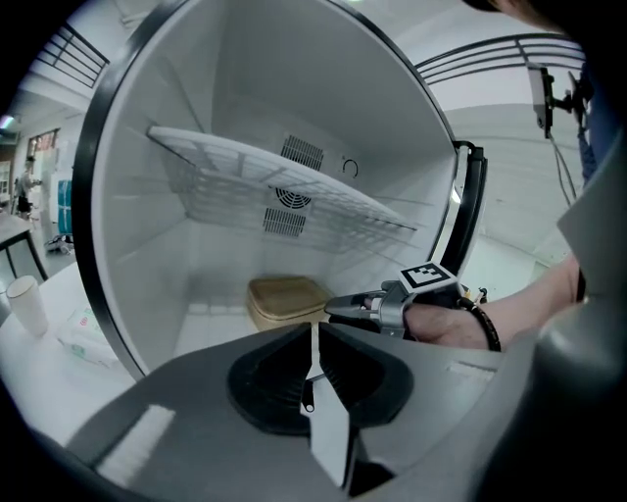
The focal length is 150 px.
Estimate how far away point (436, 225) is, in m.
0.21
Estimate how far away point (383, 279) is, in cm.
28.3
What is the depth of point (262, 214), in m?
0.27
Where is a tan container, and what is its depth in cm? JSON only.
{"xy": [277, 302], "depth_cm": 24.1}
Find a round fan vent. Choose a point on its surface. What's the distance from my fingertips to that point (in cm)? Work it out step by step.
Where the fingertips would meet: pixel (323, 317), depth ≈ 11.0 cm
Round fan vent: pixel (290, 199), depth ≈ 27.9 cm
Ahead = object depth - fingertip depth = 27.9 - 11.0 = 16.9 cm
Right of the fingertips ≈ -5.2 cm
Down from the fingertips ≈ -15.2 cm
Distance = √(ahead² + right² + down²) = √(16.9² + (-5.2)² + (-15.2)²) = 23.3 cm
